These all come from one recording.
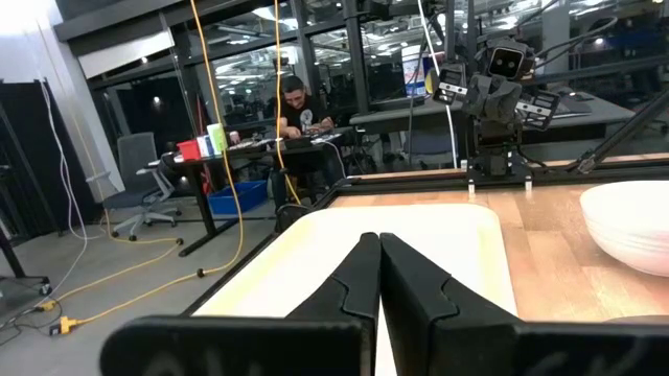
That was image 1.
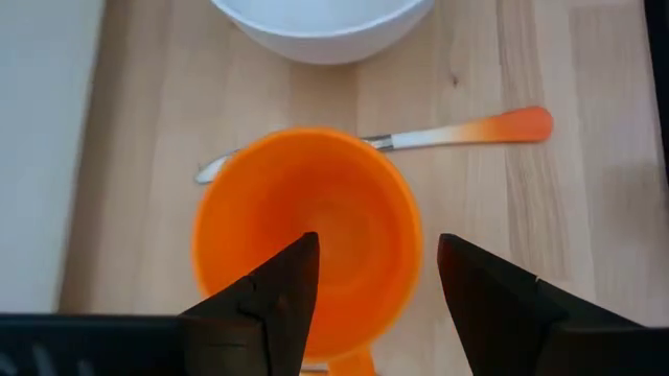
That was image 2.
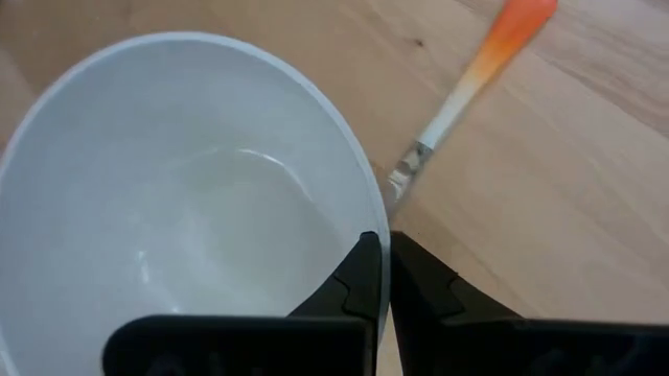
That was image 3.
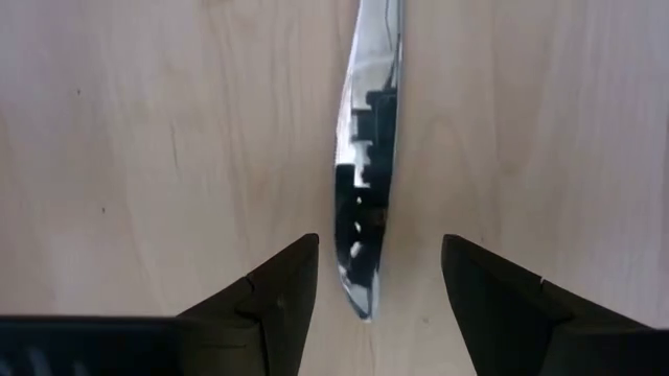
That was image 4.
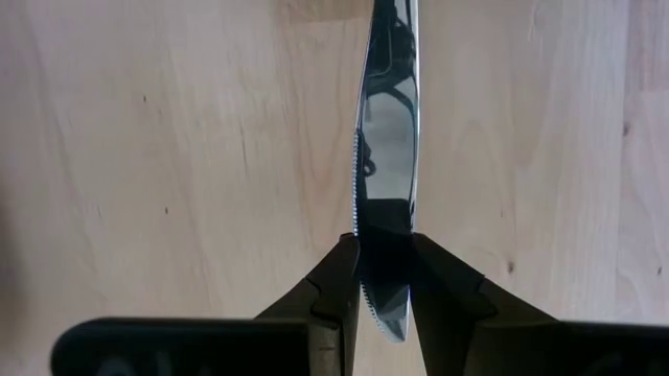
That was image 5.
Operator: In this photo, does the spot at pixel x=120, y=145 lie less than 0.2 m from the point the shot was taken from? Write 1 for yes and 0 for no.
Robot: 1
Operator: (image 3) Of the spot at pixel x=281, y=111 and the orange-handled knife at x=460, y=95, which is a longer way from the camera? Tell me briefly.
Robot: the orange-handled knife at x=460, y=95
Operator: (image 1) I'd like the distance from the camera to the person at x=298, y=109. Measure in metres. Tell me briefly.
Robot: I'd estimate 2.26 m.
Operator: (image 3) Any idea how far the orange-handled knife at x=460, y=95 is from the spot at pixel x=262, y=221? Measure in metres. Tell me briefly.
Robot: Close to 0.12 m.
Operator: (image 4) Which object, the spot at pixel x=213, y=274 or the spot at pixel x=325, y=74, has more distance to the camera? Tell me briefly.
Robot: Looks like the spot at pixel x=213, y=274.
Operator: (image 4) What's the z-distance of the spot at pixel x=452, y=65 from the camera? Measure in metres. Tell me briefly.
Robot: 0.11 m or so.
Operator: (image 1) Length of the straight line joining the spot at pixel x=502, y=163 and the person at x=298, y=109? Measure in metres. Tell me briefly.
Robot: I'd say 1.75 m.
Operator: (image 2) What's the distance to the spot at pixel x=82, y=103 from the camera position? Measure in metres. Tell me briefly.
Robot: Roughly 0.22 m from the viewpoint.
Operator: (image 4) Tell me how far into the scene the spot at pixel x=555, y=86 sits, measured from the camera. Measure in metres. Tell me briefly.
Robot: I'd estimate 0.10 m.
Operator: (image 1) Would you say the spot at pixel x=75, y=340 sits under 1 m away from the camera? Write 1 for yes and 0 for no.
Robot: 0
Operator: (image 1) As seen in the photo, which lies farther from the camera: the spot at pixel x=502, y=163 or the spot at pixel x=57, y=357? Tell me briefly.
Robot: Farther: the spot at pixel x=57, y=357
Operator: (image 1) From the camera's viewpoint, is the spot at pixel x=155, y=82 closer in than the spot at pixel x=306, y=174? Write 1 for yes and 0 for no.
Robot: 0
